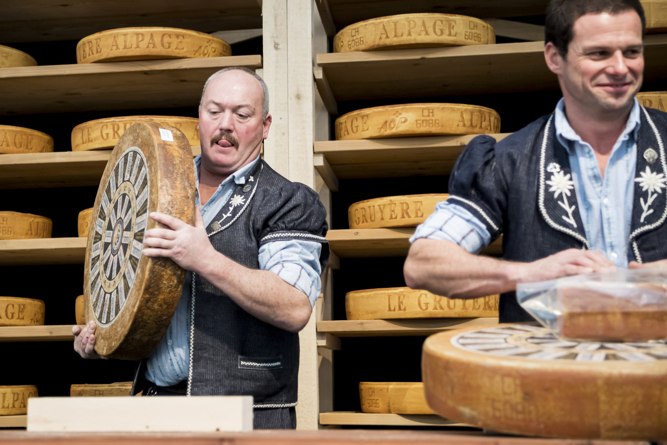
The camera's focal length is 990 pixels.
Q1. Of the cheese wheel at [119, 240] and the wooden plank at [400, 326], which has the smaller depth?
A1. The cheese wheel

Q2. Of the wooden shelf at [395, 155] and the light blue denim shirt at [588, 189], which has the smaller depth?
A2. The light blue denim shirt

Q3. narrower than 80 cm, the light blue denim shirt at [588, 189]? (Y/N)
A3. Y

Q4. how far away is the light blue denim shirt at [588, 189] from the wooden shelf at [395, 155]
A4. 130.9 cm

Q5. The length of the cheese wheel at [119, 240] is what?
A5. 54.6 cm

